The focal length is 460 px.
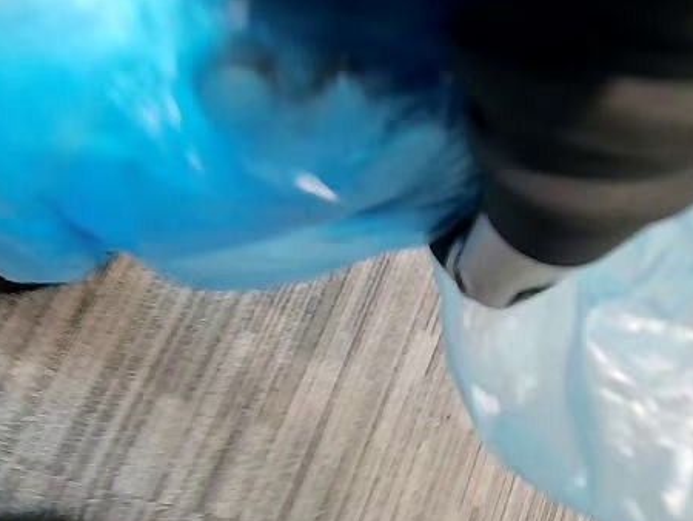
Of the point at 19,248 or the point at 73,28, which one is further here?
the point at 19,248

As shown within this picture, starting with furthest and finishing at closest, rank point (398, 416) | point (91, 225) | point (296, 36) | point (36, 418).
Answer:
point (398, 416)
point (36, 418)
point (91, 225)
point (296, 36)

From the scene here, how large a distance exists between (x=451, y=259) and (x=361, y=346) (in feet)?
1.839

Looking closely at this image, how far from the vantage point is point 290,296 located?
61.2 cm

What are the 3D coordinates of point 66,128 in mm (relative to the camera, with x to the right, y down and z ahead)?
(-44, -21, 81)

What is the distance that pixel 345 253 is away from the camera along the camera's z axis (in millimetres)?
102

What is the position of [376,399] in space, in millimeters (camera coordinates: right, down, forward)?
(44, 195, 651)

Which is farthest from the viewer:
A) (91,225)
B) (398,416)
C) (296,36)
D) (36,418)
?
(398,416)

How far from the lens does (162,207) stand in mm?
88

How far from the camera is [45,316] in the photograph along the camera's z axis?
524mm

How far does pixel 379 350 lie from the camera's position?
0.655 m

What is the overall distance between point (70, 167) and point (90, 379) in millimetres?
523

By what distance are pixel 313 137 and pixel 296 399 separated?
1.876 feet

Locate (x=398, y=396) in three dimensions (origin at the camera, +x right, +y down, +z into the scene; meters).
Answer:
(0.076, 0.195, 0.663)

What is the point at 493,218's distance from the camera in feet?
0.249

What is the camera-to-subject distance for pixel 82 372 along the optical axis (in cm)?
53.2

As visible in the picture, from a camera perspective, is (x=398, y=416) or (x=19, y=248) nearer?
(x=19, y=248)

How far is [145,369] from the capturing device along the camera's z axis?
552mm

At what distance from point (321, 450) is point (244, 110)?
60.9 centimetres

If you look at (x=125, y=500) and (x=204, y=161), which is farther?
(x=125, y=500)

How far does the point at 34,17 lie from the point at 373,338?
603mm

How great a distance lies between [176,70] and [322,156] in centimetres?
2.5

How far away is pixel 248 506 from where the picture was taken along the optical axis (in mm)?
586
